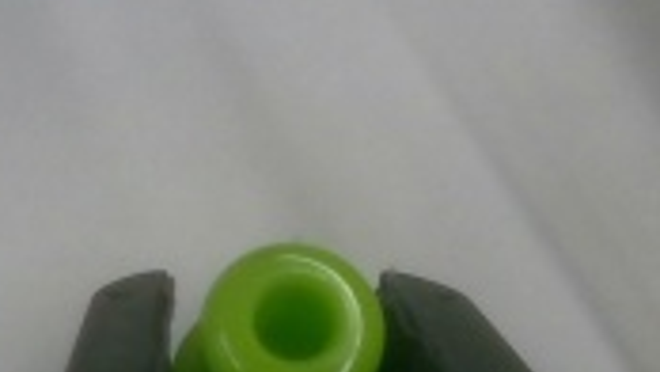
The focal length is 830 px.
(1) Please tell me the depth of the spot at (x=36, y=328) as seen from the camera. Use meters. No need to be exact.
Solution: That's 0.12 m.
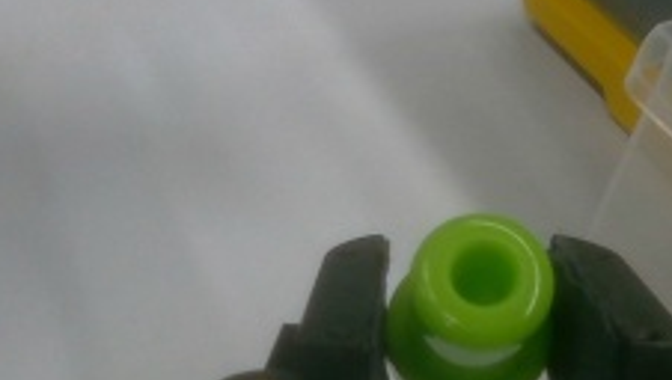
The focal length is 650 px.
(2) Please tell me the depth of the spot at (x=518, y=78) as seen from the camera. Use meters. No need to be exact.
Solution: That's 0.28 m.
